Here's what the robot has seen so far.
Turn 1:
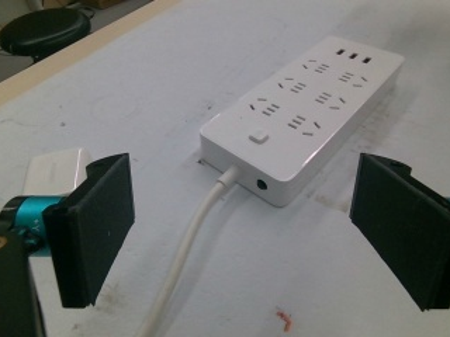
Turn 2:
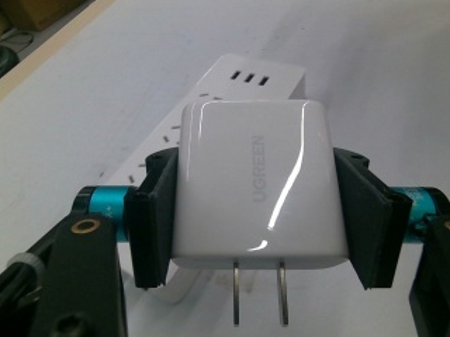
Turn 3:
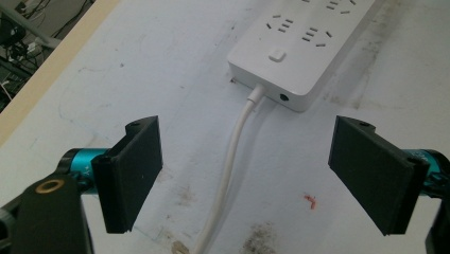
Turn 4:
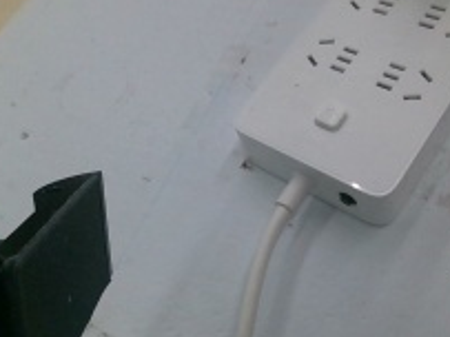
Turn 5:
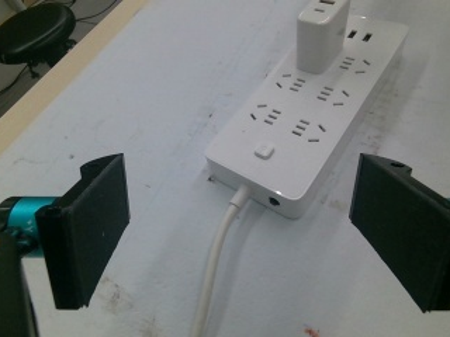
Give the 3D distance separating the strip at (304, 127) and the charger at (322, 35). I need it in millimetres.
74 mm
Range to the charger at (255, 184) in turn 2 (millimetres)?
95 mm
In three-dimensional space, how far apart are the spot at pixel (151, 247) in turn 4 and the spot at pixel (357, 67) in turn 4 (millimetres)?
137 mm
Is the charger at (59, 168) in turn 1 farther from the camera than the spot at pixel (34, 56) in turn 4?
no
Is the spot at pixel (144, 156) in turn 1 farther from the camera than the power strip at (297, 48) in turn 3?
yes
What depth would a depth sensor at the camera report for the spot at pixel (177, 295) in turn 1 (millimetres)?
185 mm
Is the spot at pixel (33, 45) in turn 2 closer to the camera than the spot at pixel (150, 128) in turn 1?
no
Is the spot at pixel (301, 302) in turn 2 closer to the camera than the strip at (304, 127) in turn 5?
yes
